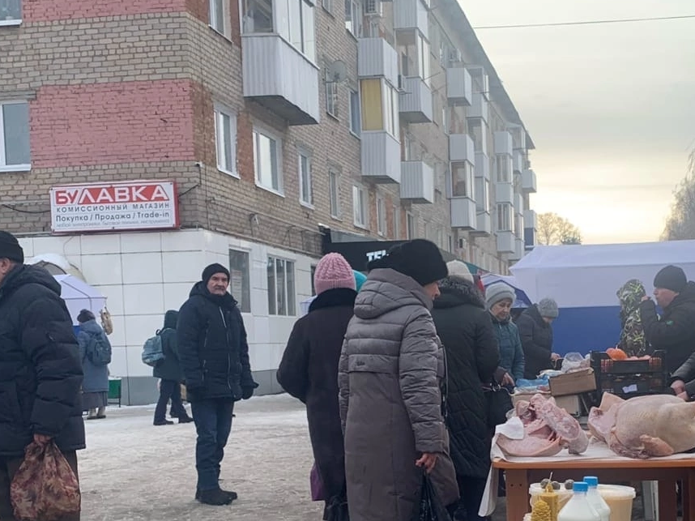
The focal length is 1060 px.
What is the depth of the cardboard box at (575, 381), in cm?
769.5
